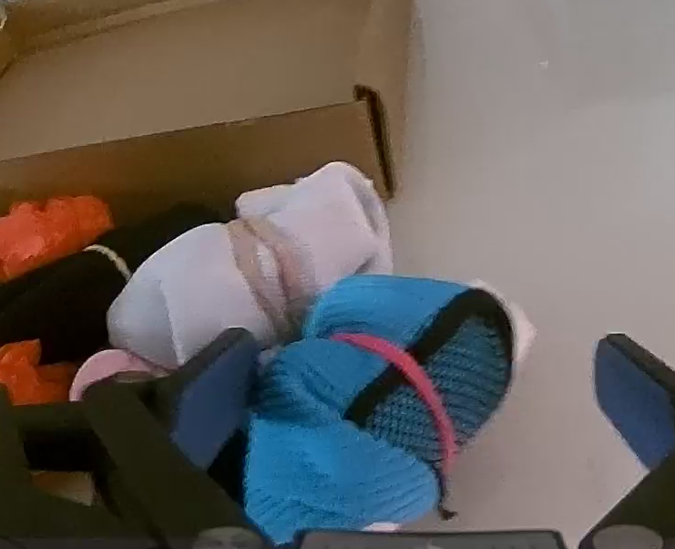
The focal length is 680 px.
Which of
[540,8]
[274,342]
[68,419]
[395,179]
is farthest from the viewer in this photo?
[540,8]

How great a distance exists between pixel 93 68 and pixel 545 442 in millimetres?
378

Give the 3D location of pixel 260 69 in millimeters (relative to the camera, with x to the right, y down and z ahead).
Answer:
(-45, -114, 368)

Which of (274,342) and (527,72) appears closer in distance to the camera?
(274,342)

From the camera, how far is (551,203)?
251 millimetres

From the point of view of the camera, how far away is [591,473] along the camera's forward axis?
0.18 m

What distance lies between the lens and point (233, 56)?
0.39m

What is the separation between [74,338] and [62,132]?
0.21 m

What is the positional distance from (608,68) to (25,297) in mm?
277

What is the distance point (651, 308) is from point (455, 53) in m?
0.20

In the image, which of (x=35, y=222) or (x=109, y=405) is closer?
(x=109, y=405)

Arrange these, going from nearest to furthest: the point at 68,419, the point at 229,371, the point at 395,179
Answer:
the point at 68,419 → the point at 229,371 → the point at 395,179

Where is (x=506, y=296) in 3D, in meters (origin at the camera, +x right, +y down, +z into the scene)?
(0.058, 0.008, 0.227)

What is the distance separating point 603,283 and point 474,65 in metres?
0.16

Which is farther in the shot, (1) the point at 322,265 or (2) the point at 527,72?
(2) the point at 527,72

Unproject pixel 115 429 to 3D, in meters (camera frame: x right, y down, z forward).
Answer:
(-0.030, 0.021, 0.085)

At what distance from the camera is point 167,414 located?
0.10 metres

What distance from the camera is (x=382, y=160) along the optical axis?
0.26 m

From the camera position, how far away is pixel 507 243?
0.799ft

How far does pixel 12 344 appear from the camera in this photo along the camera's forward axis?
0.650ft

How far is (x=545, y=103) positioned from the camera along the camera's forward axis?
0.30 metres

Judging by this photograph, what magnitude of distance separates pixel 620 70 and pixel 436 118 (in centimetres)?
9.6

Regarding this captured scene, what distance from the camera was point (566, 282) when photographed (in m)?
0.22
